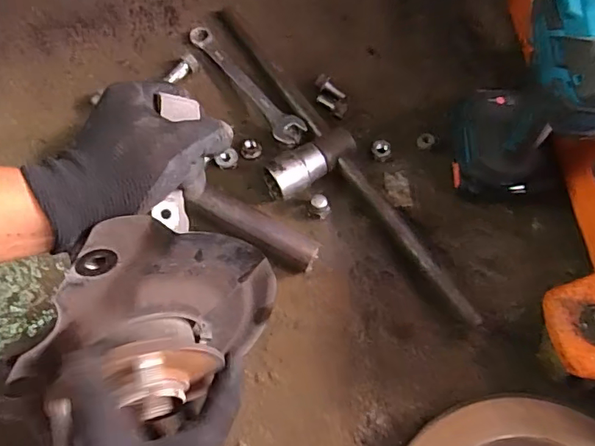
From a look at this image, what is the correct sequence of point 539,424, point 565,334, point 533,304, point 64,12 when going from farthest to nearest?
point 64,12
point 533,304
point 539,424
point 565,334

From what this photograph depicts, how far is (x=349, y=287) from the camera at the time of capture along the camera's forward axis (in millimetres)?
480

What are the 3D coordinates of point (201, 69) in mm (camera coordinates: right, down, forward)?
(-112, -179, 566)

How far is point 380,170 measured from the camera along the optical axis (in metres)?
0.518

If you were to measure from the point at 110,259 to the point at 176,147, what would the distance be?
0.269ft

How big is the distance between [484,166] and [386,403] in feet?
0.784

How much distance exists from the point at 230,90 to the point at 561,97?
35.6cm

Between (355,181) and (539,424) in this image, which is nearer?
(539,424)

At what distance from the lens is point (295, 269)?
1.524 feet

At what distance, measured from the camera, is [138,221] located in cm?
29.2

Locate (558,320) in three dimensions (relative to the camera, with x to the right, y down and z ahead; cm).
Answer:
(20.0, 7.5, 37.4)

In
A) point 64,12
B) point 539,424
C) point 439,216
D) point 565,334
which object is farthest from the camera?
point 64,12

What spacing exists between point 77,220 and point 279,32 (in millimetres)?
417

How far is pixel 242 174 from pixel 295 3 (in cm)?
25.0

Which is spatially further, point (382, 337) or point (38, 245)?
point (382, 337)

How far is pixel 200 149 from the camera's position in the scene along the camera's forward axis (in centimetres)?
30.7

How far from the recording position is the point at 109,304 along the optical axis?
1.025 feet

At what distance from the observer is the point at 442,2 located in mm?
599

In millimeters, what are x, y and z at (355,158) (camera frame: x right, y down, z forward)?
(61, -68, 515)

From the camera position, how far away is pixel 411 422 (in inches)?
16.72

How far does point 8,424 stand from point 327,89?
454 millimetres

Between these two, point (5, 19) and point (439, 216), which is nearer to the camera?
point (439, 216)

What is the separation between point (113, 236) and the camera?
0.291 m
